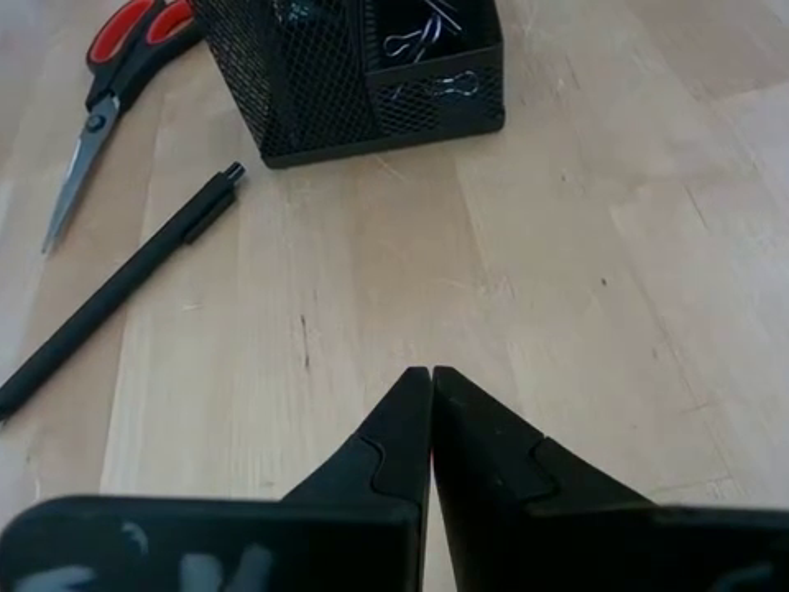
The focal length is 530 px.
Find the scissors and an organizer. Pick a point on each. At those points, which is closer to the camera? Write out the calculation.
Scissors: at (152, 30), depth ≈ 30.8 cm
Organizer: at (334, 104), depth ≈ 20.8 cm
Compare the depths: 20.8 < 30.8
Closer: organizer
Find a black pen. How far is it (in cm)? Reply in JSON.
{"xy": [194, 216], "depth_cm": 22.3}
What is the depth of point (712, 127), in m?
0.194
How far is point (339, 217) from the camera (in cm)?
21.1
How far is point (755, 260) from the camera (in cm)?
16.3
